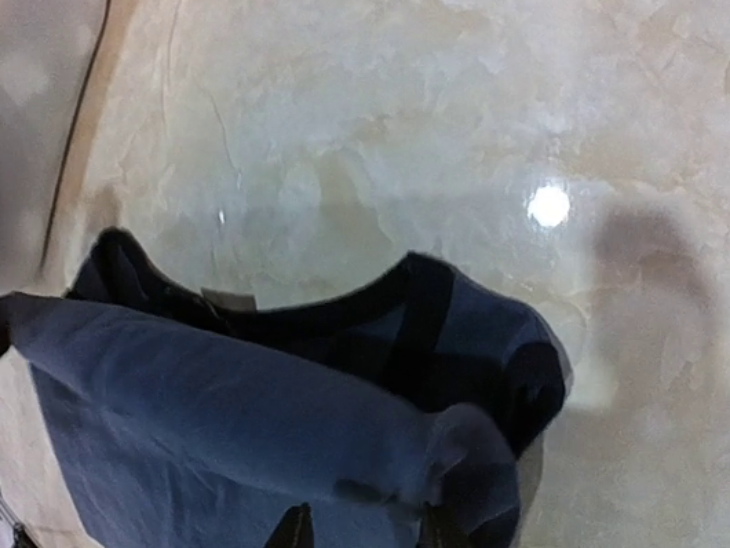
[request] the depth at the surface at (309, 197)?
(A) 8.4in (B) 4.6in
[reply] (A)
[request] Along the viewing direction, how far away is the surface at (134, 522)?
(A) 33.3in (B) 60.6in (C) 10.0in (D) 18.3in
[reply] (C)
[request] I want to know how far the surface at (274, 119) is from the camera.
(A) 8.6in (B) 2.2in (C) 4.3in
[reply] (A)
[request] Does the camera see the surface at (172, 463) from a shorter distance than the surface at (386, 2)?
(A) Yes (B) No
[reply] (B)
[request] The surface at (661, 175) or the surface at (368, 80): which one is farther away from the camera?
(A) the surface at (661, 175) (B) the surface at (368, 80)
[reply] (B)
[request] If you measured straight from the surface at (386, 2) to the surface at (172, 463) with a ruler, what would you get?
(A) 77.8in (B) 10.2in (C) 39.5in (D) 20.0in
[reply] (B)
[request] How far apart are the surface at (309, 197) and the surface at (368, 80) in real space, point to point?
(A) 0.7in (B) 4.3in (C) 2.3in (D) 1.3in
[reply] (C)
